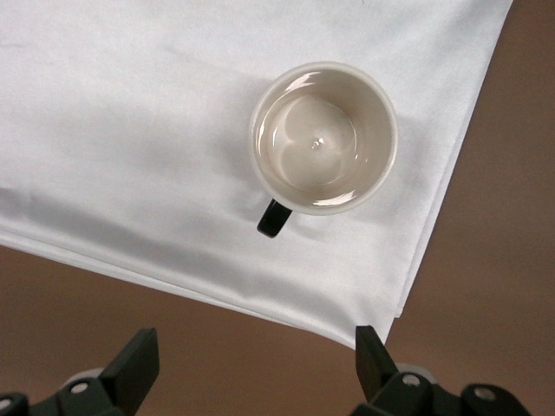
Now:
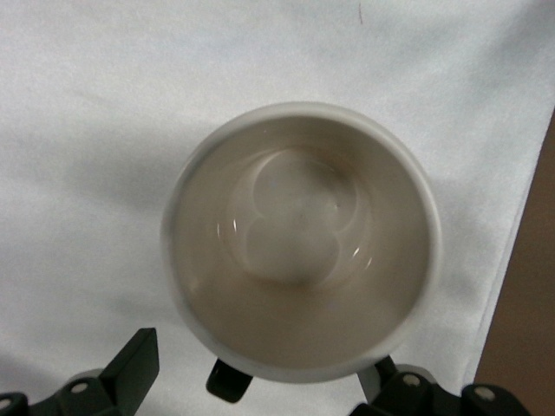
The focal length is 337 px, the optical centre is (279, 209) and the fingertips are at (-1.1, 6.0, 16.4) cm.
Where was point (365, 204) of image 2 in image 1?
[359, 134]
